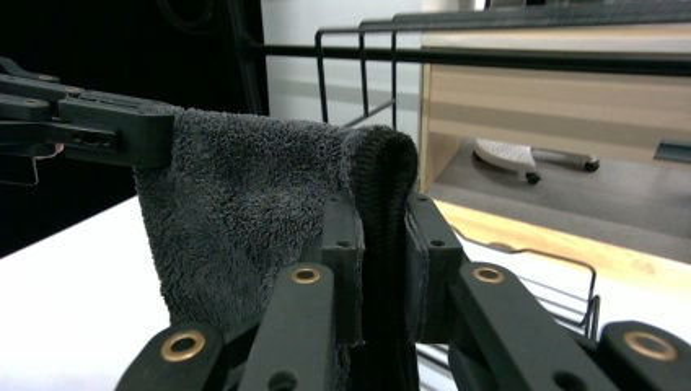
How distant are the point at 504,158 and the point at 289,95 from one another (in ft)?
3.679

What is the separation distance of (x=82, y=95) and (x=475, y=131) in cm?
147.1

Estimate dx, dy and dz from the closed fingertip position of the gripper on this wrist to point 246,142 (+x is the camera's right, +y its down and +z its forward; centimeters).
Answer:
(-4.5, -2.6, 1.9)

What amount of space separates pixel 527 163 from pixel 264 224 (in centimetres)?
182.5

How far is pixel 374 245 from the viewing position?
9.2cm

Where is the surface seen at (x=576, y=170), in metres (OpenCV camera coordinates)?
(1.185, -0.127, 1.803)

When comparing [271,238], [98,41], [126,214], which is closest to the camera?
[271,238]

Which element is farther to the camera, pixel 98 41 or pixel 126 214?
pixel 98 41

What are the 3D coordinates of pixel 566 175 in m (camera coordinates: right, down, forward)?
(1.113, -0.100, 1.770)

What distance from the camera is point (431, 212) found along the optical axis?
9.3 centimetres

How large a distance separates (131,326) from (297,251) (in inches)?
13.25

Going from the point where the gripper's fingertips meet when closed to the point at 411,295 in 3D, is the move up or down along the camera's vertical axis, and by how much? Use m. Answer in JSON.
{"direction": "down", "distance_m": 0.018}

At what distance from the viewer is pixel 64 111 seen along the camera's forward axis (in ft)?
0.449

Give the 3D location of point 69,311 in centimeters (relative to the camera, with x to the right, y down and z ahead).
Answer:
(-30.2, 12.8, 38.5)

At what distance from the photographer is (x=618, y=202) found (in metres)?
1.534

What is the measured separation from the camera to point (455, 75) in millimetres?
1392

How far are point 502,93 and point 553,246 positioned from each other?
1.041 metres

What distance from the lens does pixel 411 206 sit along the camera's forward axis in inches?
3.87

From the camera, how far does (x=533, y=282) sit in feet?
1.227

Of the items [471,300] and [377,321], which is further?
[377,321]

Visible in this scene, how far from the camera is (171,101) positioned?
150.9cm

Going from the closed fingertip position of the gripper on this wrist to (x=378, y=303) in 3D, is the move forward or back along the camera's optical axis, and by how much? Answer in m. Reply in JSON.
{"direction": "back", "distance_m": 0.021}

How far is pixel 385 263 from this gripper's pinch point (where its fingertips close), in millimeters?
23

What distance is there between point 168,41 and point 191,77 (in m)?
0.168

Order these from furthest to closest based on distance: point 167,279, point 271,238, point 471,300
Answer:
point 167,279, point 271,238, point 471,300

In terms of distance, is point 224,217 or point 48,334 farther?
point 48,334

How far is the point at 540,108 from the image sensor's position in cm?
127.7
